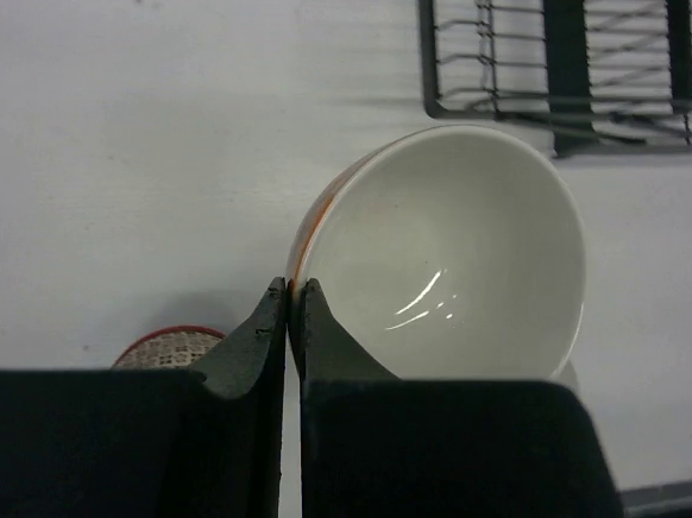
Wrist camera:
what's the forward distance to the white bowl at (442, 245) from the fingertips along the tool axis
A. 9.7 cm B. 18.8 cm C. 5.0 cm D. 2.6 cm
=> C.
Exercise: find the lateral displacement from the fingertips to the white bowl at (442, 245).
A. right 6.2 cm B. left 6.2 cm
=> A.
